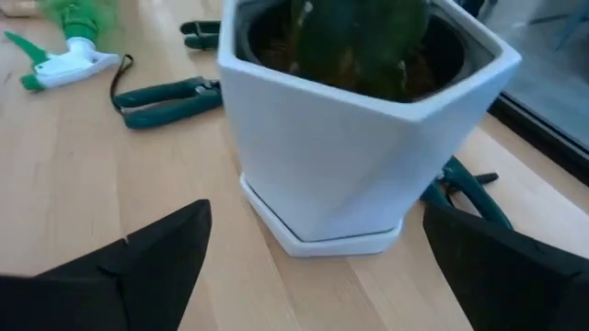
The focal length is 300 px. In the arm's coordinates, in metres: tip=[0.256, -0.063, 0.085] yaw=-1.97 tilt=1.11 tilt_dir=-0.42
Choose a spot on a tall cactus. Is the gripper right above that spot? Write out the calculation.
Tall cactus: pixel (354, 36)
Where the gripper would land: (303, 308)
Offset right in the image ≈ 0.014 m
Offset up in the image ≈ 0.065 m
Image right, in the arm's axes = (cos(yaw), sin(yaw)) = (cos(-1.97), sin(-1.97)) = (-0.389, -0.921)
Image up, in the arm's axes = (-sin(yaw), cos(yaw)) = (0.921, -0.389)
Move = offset right × image right + offset up × image up = 0.014 × (-0.389, -0.921) + 0.065 × (0.921, -0.389) = (0.054, -0.038) m
New position = tip + move = (0.256, -0.063) + (0.054, -0.038) = (0.310, -0.101) m
Length of the move = √(0.054² + (-0.038)²) = 0.066 m
Lined up (within 0.02 m)? 0.066 ≥ 0.02, so no
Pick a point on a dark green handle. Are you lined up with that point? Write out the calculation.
Dark green handle: pixel (180, 90)
Where the gripper would land: (303, 308)
Offset right in the image ≈ -0.124 m
Offset up in the image ≈ 0.204 m
Image right, in the arm's axes = (cos(yaw), sin(yaw)) = (cos(-1.97), sin(-1.97)) = (-0.389, -0.921)
Image up, in the arm's axes = (-sin(yaw), cos(yaw)) = (0.921, -0.389)
Move = offset right × image right + offset up × image up = -0.124 × (-0.389, -0.921) + 0.204 × (0.921, -0.389) = (0.236, 0.035) m
New position = tip + move = (0.256, -0.063) + (0.236, 0.035) = (0.492, -0.028) m
Length of the move = √(0.236² + 0.035²) = 0.239 m
Lined up (within 0.02 m)? 0.239 ≥ 0.02, so no
